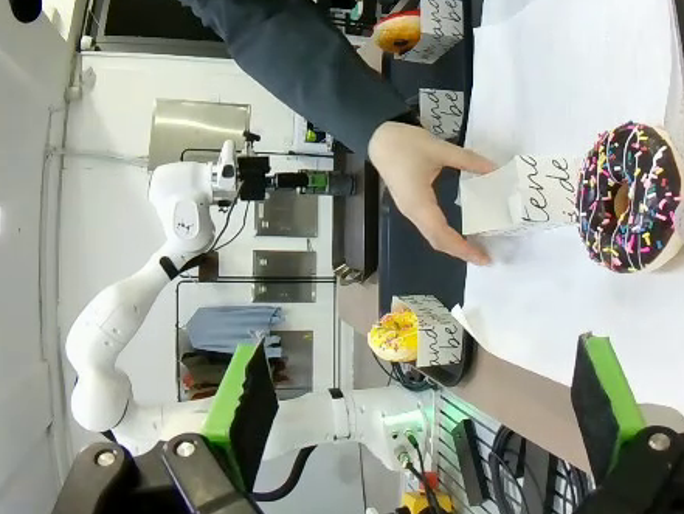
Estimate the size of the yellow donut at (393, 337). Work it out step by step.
Real size ≈ 5.6 cm
Edge pixels: (393, 312), (393, 361)
Size in pixels = 361 - 312 = 49 px
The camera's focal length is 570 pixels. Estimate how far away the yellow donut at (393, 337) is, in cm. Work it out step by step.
Distance from the camera = focal length · real size / size in pixels = 570 · 5.6 / 49 = 65.1 cm
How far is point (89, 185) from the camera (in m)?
3.674
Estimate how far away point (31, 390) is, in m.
3.081
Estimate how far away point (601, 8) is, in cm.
36.1
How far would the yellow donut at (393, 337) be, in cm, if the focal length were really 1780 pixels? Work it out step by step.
Distance from the camera = focal length · real size / size in pixels = 1780 · 5.6 / 49 = 203.4 cm
